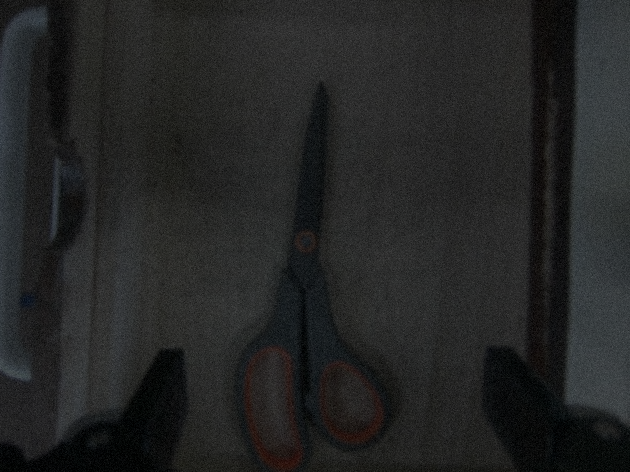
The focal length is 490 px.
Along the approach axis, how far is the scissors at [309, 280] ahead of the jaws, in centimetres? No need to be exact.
approximately 8 centimetres
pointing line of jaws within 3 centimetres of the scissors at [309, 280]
yes
